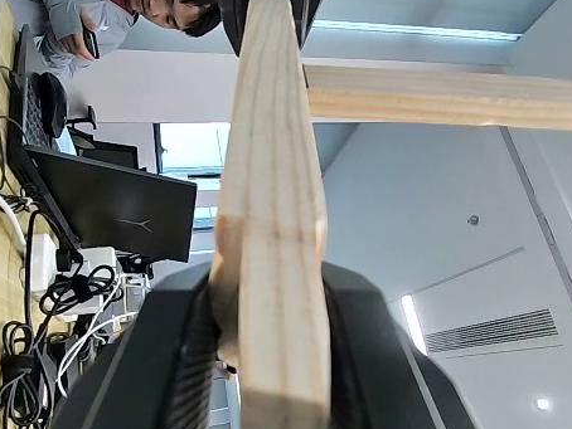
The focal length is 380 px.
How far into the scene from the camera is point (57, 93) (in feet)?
2.211

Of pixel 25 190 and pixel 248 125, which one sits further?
pixel 25 190

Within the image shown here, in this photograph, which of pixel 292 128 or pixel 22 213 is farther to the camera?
pixel 22 213

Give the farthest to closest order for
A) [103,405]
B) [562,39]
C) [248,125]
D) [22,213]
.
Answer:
[562,39]
[22,213]
[248,125]
[103,405]

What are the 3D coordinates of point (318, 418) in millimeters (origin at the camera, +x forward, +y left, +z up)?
(58, -5, -32)

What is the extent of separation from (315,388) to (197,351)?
0.078 feet

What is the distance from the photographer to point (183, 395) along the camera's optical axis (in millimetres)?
60

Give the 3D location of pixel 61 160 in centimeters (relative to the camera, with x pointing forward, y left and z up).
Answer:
(54.1, 32.3, 7.8)

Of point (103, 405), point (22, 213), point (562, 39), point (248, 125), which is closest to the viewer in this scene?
point (103, 405)

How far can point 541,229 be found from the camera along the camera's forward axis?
2.063 metres

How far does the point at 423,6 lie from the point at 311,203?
235.0cm

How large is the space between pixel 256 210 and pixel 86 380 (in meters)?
0.044

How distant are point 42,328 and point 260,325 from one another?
0.584m

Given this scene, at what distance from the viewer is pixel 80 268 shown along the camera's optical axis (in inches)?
24.18

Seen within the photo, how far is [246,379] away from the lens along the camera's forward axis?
59 millimetres

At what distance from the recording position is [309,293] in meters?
0.069

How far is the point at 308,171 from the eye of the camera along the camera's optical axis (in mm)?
91

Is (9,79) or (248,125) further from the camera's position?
(9,79)

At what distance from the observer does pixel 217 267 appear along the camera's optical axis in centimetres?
8.0

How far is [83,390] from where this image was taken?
5.7 centimetres

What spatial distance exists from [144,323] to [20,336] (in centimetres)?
53.2

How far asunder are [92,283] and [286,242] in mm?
618

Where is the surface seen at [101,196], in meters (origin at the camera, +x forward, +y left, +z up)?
(0.620, 0.305, 0.029)
